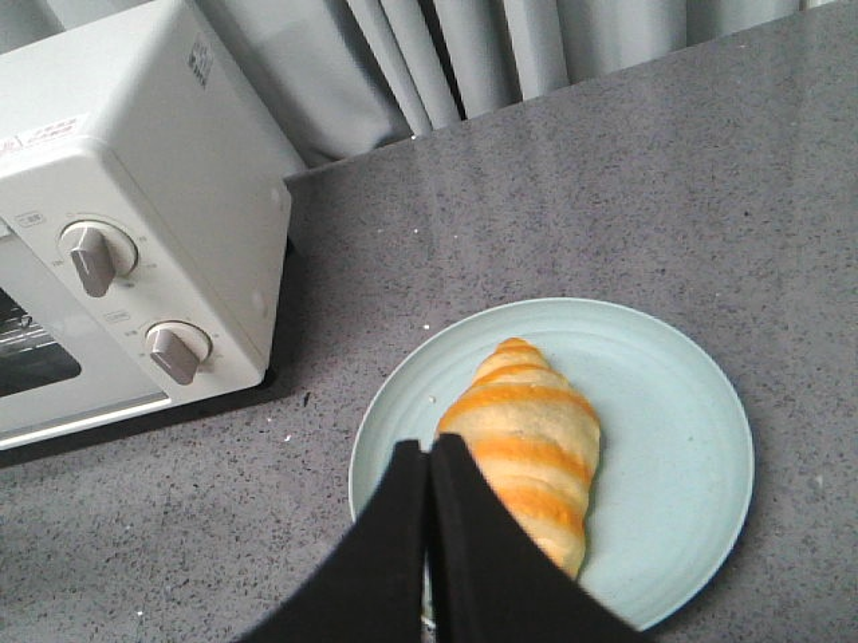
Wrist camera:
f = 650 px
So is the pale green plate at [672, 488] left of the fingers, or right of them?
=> right
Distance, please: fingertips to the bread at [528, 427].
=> 20.6 cm
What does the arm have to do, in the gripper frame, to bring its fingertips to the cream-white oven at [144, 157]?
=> 14.8 cm left, then 2.3 cm up, then 25.2 cm forward
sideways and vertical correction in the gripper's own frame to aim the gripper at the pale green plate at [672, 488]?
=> 11.7 cm right, then 12.3 cm down
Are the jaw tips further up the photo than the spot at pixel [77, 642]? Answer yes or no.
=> yes
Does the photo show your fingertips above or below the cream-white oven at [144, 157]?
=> below
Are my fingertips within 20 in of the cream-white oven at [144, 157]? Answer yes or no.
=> yes
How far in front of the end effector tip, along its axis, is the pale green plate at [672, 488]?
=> 16.8 cm
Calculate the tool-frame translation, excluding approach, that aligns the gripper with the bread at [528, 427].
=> 4.8 cm right, then 9.5 cm down
